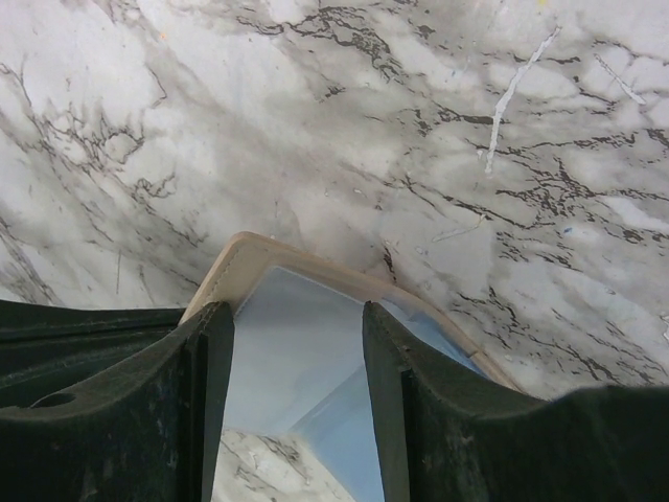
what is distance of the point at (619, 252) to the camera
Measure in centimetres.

13.7 centimetres

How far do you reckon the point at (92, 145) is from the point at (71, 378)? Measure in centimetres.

13.8 centimetres

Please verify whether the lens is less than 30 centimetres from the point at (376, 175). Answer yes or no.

Yes

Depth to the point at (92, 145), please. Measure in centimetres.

22.9 centimetres

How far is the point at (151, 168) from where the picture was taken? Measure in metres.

0.216 metres

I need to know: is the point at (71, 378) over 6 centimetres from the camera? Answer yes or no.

Yes

